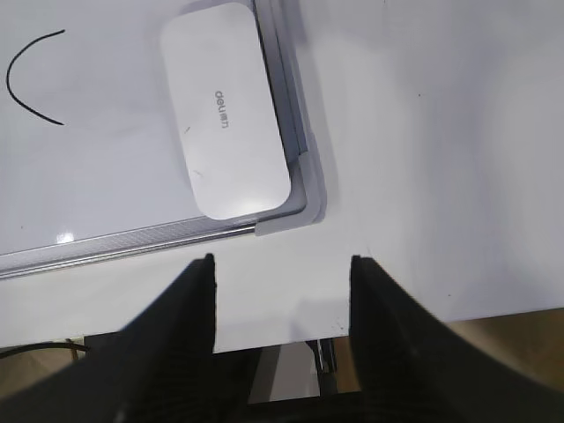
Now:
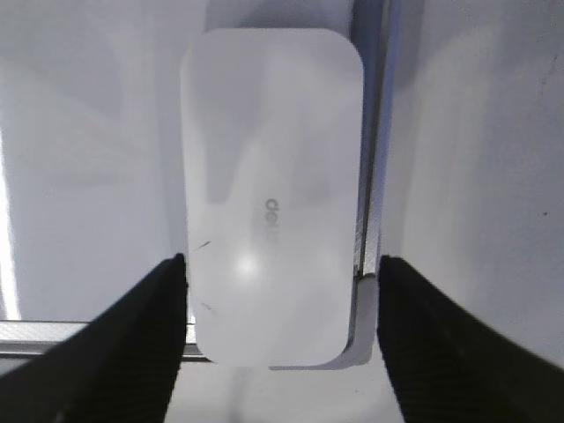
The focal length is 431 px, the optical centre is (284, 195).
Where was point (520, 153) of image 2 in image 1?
[380, 52]
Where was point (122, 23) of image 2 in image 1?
[133, 40]
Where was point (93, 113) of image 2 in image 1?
[124, 93]
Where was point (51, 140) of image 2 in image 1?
[103, 115]
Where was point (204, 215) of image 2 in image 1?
[183, 112]
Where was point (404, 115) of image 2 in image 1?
[300, 48]
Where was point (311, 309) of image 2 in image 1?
[260, 159]
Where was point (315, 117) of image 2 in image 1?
[231, 41]
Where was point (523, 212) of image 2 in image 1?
[399, 89]
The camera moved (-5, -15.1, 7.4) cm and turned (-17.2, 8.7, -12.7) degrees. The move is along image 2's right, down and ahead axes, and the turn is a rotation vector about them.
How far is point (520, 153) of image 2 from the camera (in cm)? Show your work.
In image 1: (380, 52)
Lens distortion: small
Without the rotation = (380, 52) rotated by (17.2, -8.7, 12.7) degrees = (370, -82)
Parallax in y = -82 - 153 = -235 px
Pixels from centre = -82 - 195 = -277 px
Depth = (focal length · move down - pixels from centre · move ahead) / parallax = (431 · (-15.1) - (-277) · 7.4) / (-235) = (-6508.1 - (-2049.8)) / (-235) = -4458.3 / (-235) = 19.0 cm
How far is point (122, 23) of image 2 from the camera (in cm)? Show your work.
In image 1: (133, 40)
Lens distortion: small
Without the rotation = (133, 40) rotated by (17.2, -8.7, 12.7) degrees = (82, -197)
Parallax in y = -197 - 23 = -220 px
Pixels from centre = -197 - 195 = -392 px
Depth = (focal length · move down - pixels from centre · move ahead) / parallax = (431 · (-15.1) - (-392) · 7.4) / (-220) = (-6508.1 - (-2900.8)) / (-220) = -3607.3 / (-220) = 16.4 cm
